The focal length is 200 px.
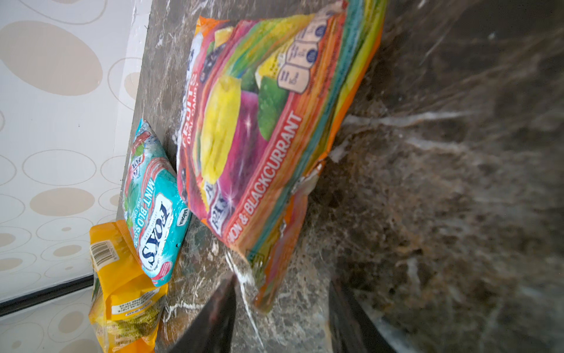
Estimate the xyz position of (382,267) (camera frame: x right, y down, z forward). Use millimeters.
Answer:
(44, 38, 87)

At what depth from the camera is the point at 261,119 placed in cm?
8.0

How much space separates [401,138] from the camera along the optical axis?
0.260 feet

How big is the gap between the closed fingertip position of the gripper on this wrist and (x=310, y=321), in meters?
0.04

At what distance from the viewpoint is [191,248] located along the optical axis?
0.22 metres

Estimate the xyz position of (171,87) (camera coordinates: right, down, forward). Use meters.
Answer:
(-0.135, -0.099, 0.240)

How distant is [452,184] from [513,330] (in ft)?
0.15

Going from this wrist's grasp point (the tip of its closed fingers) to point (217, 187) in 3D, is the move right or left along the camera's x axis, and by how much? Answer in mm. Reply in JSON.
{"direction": "left", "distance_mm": 31}

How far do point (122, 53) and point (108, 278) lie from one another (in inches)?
12.90

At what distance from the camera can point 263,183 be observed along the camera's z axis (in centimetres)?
8.1

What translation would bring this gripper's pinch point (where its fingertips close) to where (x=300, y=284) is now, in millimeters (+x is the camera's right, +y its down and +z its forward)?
(12, 11, 23)

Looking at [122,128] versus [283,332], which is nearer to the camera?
[283,332]

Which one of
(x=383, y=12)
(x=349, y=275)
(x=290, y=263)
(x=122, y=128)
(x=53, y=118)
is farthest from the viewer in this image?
(x=122, y=128)

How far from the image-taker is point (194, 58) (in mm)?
133

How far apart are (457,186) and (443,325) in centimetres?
4.9

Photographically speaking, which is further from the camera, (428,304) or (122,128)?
(122,128)

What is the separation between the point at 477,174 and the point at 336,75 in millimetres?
56

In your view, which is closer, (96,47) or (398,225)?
(398,225)

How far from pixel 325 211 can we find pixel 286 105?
0.06 m

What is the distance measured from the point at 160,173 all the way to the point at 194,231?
0.07m

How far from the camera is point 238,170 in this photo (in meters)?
0.09

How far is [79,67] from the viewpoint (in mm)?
317

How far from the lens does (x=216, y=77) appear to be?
0.332 feet

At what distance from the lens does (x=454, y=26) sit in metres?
0.07

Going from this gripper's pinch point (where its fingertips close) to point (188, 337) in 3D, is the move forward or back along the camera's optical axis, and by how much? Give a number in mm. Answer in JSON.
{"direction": "back", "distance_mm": 34}

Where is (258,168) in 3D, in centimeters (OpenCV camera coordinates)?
(-1.0, -0.3, 8.1)

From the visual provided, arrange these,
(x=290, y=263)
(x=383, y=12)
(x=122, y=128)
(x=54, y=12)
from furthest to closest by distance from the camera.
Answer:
(x=122, y=128)
(x=54, y=12)
(x=290, y=263)
(x=383, y=12)
